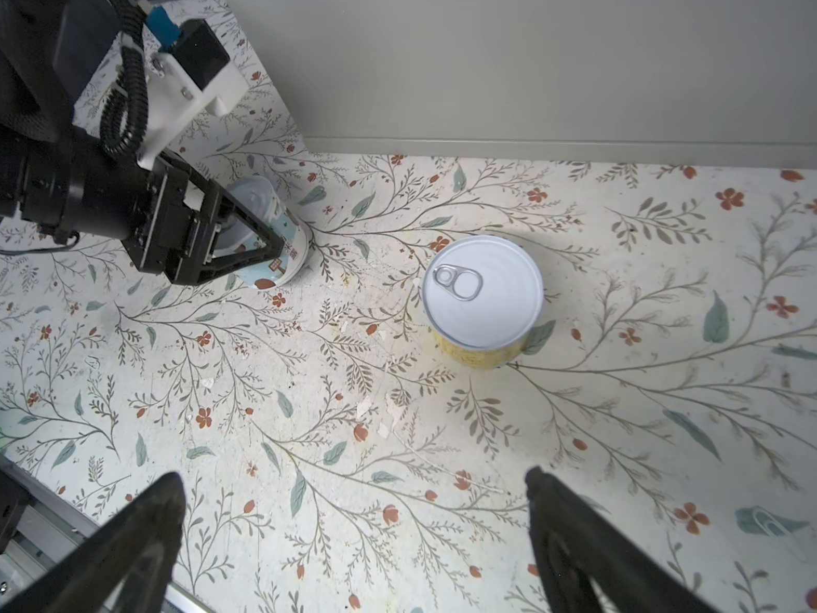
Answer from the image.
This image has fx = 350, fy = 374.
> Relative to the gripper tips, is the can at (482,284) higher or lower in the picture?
higher
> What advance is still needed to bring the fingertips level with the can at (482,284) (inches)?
5.7 in
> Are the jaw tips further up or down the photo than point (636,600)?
up
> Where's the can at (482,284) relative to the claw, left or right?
right
